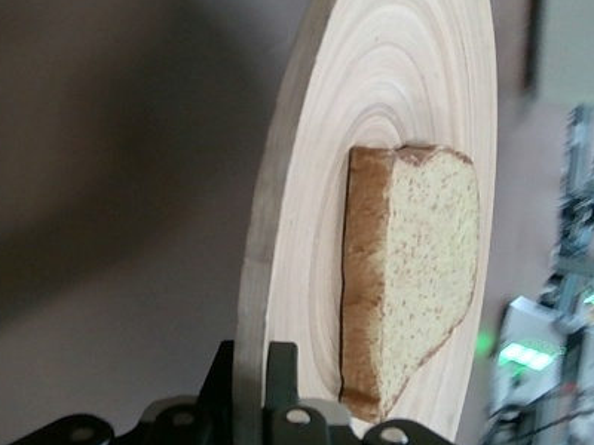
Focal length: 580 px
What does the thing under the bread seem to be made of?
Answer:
It seems to be made of wood.
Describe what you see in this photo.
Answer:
A piece of bread with a brown crust and a pale, speckled inside rests on a light-coloured round board or plate with ring patterns. Black gripper parts reach in at the bottom, by the board's edge. The background is a plain greyish surface, with blurry equipment and glowing green lights at the right.
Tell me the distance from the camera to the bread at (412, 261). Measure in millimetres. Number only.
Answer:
245
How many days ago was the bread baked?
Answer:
The photo can't show when the bread was baked, so I can't tell.
